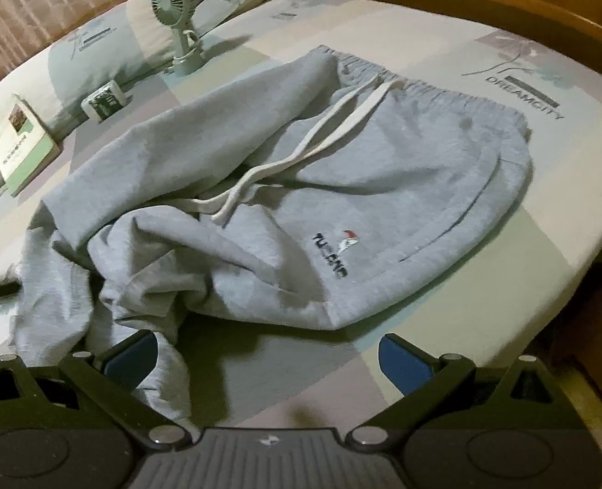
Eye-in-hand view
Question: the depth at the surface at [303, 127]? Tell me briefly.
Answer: The camera is 0.32 metres from the surface at [303, 127].

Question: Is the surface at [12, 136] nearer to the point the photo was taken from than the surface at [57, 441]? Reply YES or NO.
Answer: NO

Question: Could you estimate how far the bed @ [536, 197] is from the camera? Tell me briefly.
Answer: Roughly 0.24 metres from the viewpoint.

